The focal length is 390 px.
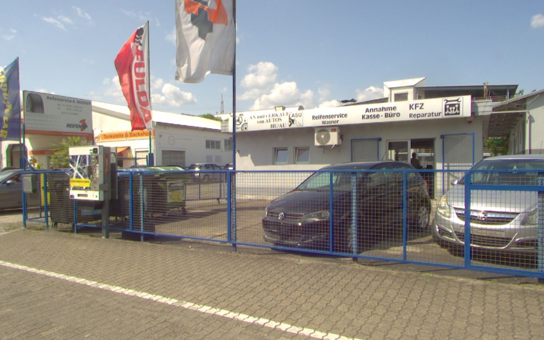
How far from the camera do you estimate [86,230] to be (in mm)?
9166

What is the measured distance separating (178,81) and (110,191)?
111 inches

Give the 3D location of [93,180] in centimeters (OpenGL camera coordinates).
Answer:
(-346, -19, -741)

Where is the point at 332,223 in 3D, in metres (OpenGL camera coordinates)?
(0.83, -0.71, -5.50)

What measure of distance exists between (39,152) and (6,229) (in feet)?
106

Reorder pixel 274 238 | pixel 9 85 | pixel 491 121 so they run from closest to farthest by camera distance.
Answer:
pixel 274 238
pixel 491 121
pixel 9 85

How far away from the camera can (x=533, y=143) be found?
2883cm

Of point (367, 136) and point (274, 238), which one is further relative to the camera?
point (367, 136)

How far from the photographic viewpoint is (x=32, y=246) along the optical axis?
677 centimetres

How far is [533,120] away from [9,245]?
1265 inches

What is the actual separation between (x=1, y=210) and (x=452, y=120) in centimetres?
1562

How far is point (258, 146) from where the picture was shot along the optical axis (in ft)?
55.2

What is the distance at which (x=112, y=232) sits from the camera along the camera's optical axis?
28.9 ft

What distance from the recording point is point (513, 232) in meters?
5.10

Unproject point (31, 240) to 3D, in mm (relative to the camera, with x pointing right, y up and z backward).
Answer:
(-4751, -1328, -7462)

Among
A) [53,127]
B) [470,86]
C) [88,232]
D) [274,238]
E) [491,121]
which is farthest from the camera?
[470,86]

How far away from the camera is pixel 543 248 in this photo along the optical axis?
4.39 meters

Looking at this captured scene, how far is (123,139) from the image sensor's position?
102 feet

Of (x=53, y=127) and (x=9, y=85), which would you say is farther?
(x=9, y=85)

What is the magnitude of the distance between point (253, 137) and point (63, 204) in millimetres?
9499

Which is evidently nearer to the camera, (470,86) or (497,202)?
(497,202)

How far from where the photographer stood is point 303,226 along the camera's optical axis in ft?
19.5

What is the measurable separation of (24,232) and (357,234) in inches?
287
